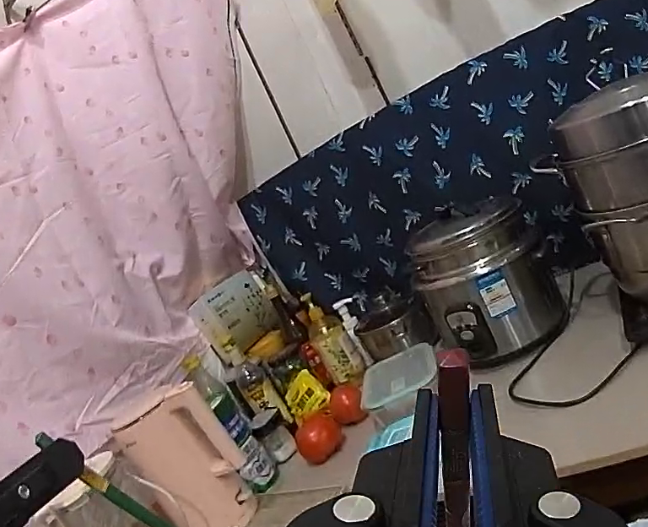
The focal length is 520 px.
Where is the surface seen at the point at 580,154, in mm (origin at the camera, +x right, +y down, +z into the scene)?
(359, -160, 672)

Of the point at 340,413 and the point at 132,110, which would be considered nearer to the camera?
the point at 340,413

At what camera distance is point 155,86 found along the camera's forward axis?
115.0 centimetres

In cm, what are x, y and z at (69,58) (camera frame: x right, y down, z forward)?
(-61.0, -45.5, 103.8)

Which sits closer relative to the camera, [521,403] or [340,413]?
[521,403]

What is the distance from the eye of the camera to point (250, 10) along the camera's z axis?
1296mm

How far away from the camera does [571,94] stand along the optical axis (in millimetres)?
913

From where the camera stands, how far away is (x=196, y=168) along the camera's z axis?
4.004 ft

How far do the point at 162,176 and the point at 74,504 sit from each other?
74.5cm

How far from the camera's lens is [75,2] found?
1038 mm

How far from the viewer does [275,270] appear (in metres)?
1.403

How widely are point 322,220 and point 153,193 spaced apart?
1.366 feet

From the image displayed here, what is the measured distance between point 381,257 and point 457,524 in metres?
1.168

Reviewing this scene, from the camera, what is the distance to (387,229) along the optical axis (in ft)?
4.002

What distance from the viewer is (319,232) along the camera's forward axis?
4.278ft

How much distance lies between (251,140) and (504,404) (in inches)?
38.95

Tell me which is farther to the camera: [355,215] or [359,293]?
[359,293]

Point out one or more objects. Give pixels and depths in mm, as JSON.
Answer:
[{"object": "dark red chopstick", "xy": [455, 519], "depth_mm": 107}]
